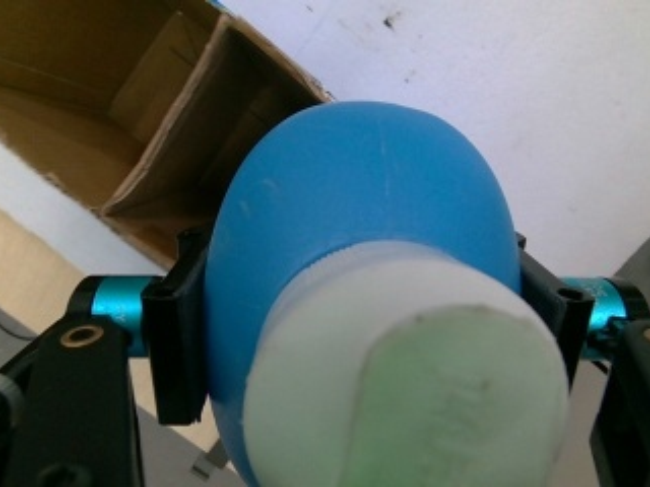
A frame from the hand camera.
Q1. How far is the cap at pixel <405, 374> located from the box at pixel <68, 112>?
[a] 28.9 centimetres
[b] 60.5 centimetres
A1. a

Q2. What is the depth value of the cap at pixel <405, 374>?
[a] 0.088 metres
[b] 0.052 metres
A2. b

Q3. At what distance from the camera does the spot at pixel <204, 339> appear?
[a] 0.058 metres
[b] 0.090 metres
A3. b

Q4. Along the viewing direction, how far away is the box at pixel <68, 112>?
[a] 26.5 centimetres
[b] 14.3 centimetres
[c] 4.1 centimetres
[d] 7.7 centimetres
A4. a

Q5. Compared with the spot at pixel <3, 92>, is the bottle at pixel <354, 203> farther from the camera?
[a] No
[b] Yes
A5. a

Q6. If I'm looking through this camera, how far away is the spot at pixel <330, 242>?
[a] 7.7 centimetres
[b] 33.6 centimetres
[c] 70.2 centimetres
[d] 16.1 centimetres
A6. a

